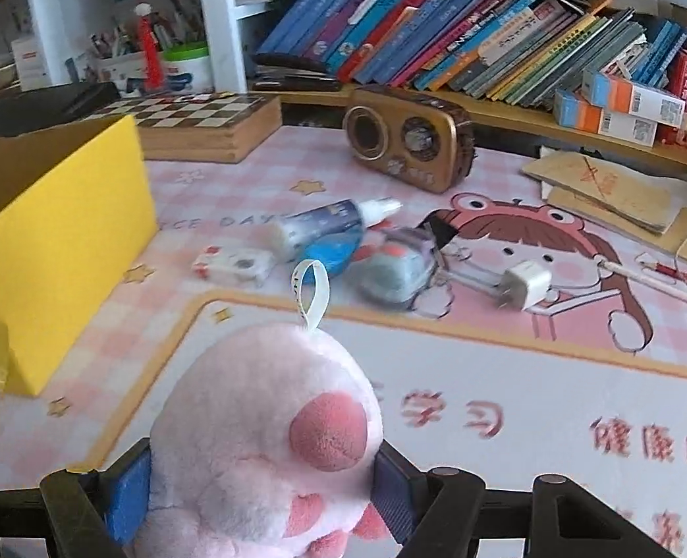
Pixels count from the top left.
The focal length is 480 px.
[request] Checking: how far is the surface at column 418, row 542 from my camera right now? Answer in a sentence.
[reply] In camera coordinates, the surface at column 418, row 542 has a depth of 2.6 inches.
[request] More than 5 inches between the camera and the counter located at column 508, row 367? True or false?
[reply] true
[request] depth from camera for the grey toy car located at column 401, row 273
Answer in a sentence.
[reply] In this image, the depth of the grey toy car located at column 401, row 273 is roughly 12.9 inches.
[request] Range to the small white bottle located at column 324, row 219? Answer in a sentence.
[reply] The small white bottle located at column 324, row 219 appears at a camera distance of 15.2 inches.
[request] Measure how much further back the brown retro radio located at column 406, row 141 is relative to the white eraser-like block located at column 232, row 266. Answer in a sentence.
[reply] From the viewpoint, the brown retro radio located at column 406, row 141 is farther than the white eraser-like block located at column 232, row 266 by approximately 4.3 inches.
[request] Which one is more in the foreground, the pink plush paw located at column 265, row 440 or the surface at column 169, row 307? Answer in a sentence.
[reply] Between the surface at column 169, row 307 and the pink plush paw located at column 265, row 440, the nearer to the camera turns out to be the pink plush paw located at column 265, row 440.
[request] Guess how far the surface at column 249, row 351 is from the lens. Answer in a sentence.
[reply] From the viewpoint of this photo, the surface at column 249, row 351 is 4.7 inches away.
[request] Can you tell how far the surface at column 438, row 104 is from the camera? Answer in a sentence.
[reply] As far as I can tell, the surface at column 438, row 104 is 17.7 inches from the camera.
